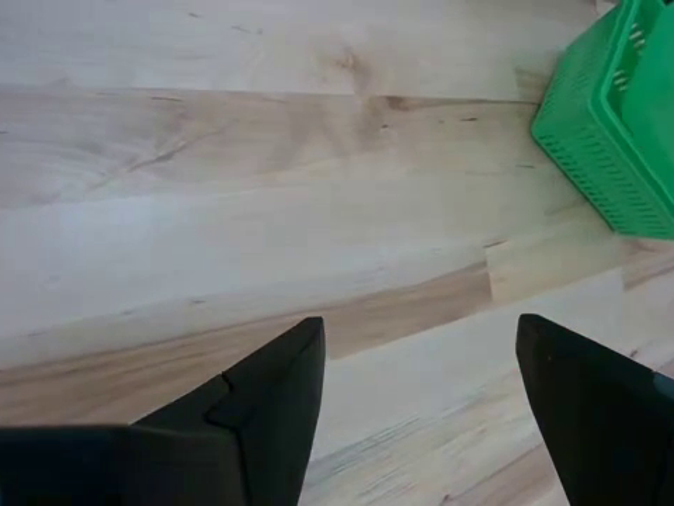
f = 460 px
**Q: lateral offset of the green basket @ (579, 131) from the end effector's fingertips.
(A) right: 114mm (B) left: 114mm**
(A)

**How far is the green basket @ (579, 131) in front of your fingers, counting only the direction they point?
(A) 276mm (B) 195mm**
(B)

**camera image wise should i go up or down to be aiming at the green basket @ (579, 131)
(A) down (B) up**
(B)

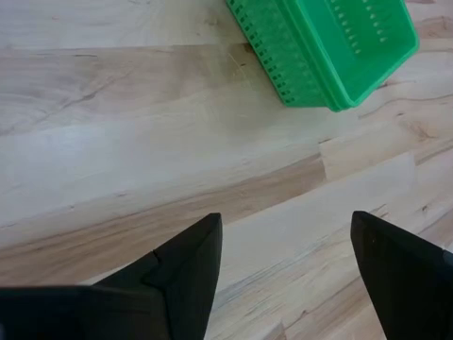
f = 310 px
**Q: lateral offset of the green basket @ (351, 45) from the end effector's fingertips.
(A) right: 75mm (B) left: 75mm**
(A)

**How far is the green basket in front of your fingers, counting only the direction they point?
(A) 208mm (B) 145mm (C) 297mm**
(A)

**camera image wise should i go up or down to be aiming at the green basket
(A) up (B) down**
(A)

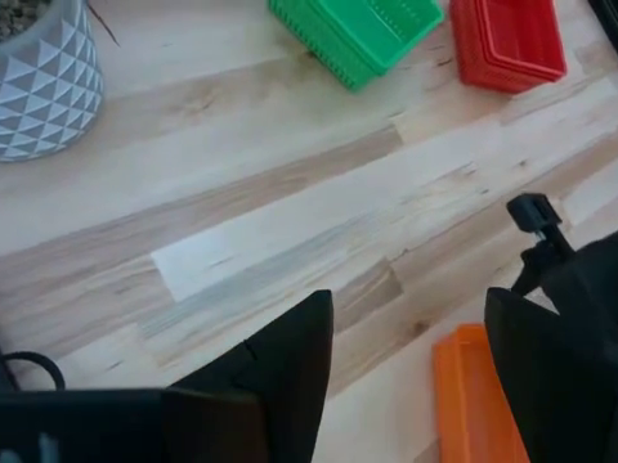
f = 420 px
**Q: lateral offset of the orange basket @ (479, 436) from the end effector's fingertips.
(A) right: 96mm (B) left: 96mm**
(A)

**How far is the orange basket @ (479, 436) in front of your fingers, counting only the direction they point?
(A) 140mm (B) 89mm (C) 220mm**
(C)

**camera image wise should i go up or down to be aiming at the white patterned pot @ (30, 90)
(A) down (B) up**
(B)

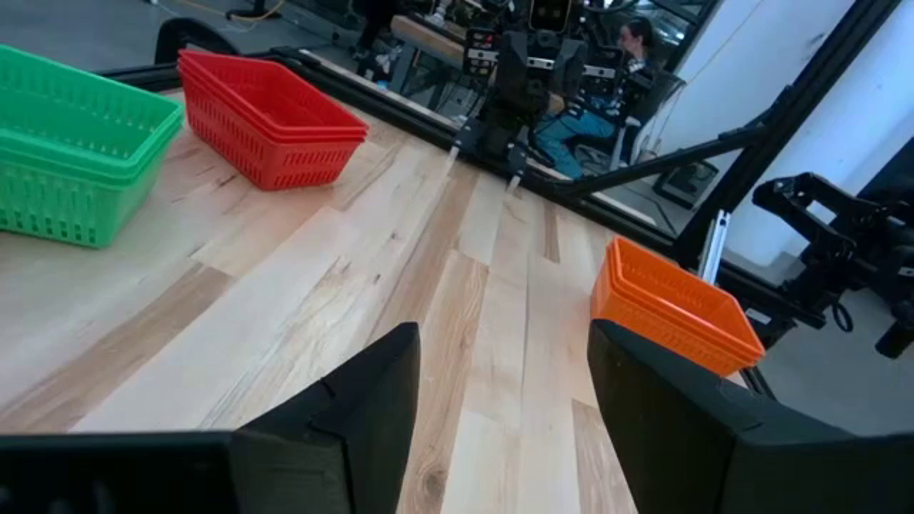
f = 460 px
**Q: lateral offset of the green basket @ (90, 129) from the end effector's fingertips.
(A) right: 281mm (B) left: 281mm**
(B)

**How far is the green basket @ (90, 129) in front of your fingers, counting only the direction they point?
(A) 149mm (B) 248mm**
(B)

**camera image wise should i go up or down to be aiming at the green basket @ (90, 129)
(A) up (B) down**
(A)

